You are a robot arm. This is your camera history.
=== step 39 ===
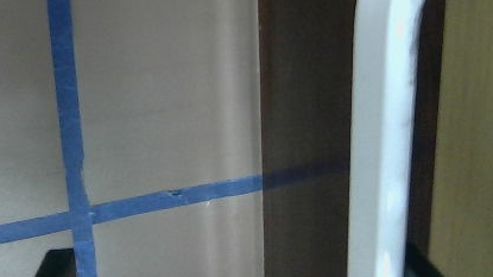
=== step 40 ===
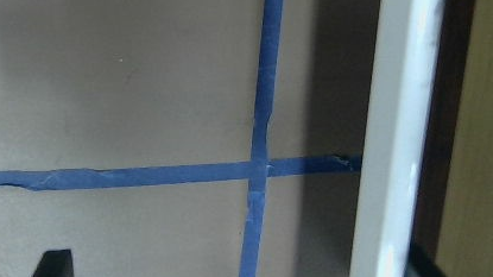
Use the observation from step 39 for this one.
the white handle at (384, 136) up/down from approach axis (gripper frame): up 0.04 m
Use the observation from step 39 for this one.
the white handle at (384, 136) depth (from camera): 0.13 m
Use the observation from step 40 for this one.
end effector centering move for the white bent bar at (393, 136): right 0.05 m, up 0.04 m
